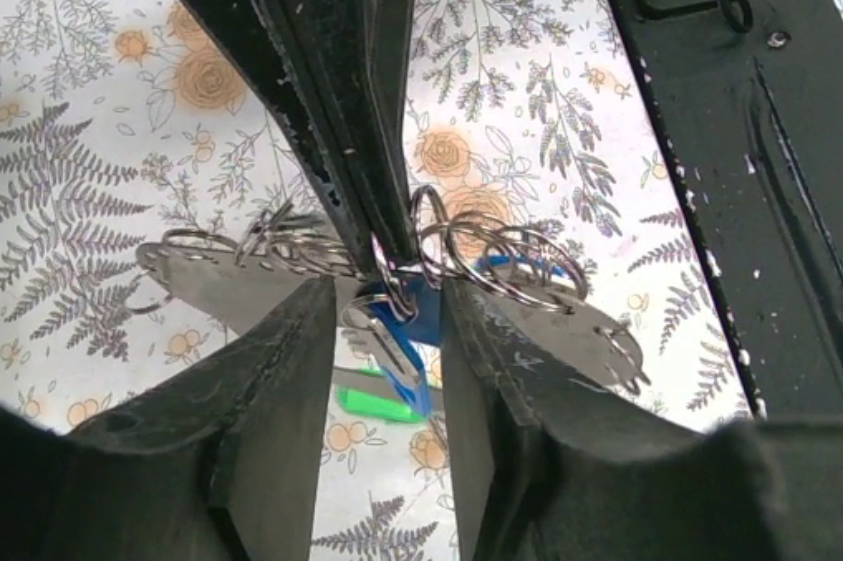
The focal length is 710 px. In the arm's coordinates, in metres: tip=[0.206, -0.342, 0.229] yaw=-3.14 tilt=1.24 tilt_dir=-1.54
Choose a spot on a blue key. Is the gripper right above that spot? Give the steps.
Blue key: pixel (414, 325)
Where the gripper would land: (385, 310)
Gap right in the image ≈ 0.007 m
Gap up in the image ≈ -0.004 m
Image right, in the arm's axes = (cos(yaw), sin(yaw)) = (cos(-3.14), sin(-3.14)) = (-1.000, -0.002)
Image up, in the arm's axes = (-sin(yaw), cos(yaw)) = (0.002, -1.000)
Move = gap right * image right + gap up * image up = 0.007 * (-1.000, -0.002) + (-0.004) * (0.002, -1.000) = (-0.007, 0.004) m
Target = tip + move = (0.206, -0.342) + (-0.007, 0.004) = (0.199, -0.338) m
Distance to move = sqrt((-0.007)^2 + 0.004^2) = 0.008 m
Lined up (within 0.02 m)? 0.008 < 0.02, so yes
